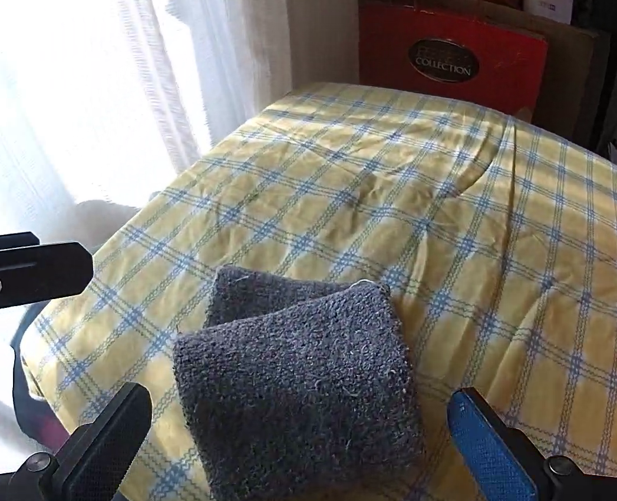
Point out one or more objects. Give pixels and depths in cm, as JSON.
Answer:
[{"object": "table", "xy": [368, 186], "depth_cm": 24.9}, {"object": "folded grey towel", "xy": [296, 398], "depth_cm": 10.6}]

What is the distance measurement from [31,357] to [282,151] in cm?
24.1

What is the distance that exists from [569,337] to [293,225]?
0.18m

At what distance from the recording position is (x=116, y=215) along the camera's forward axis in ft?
1.49

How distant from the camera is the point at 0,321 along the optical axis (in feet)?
1.12

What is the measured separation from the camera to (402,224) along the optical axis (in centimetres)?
21.7

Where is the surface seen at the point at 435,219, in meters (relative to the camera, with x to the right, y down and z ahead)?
(0.080, -0.020, 0.220)

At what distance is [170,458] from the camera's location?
13.0 cm

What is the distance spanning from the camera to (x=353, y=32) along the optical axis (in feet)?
1.46

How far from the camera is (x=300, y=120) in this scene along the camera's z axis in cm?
32.7

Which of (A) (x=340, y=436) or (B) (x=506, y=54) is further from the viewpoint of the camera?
(B) (x=506, y=54)

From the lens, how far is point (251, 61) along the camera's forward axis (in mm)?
341

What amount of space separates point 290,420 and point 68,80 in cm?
41.3

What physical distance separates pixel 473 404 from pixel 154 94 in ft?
1.43

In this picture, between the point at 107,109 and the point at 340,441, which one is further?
the point at 107,109

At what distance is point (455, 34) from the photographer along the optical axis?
0.45 m

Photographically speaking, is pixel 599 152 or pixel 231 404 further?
pixel 599 152

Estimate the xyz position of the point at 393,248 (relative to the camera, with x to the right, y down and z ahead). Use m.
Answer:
(0.049, -0.001, 0.204)
